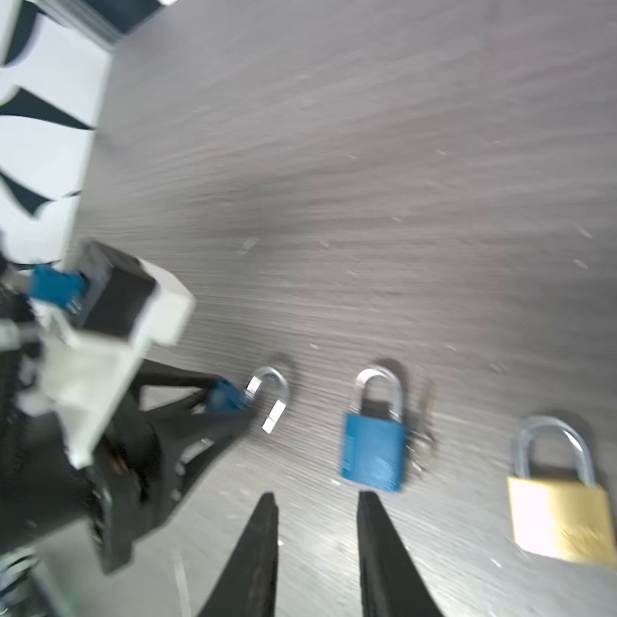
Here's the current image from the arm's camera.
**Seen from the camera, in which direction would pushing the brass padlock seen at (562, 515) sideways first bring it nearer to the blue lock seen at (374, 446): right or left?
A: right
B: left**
B

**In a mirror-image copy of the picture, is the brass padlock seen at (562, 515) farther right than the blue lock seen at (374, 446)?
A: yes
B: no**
B

